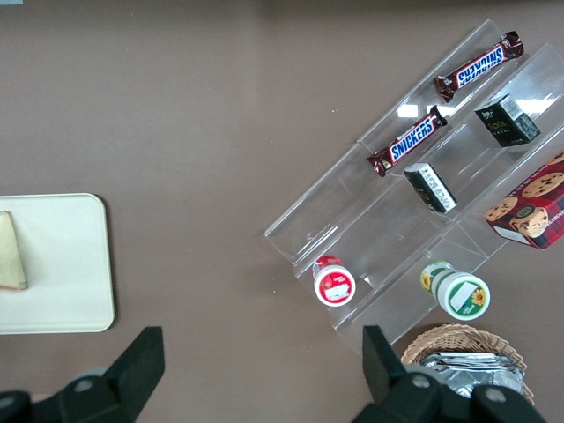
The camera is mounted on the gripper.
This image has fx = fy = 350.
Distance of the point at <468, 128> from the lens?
about 580 millimeters

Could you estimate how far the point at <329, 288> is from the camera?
about 433 millimeters

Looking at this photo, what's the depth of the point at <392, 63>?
about 585 millimeters

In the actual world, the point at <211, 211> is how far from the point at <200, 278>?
about 123 millimeters

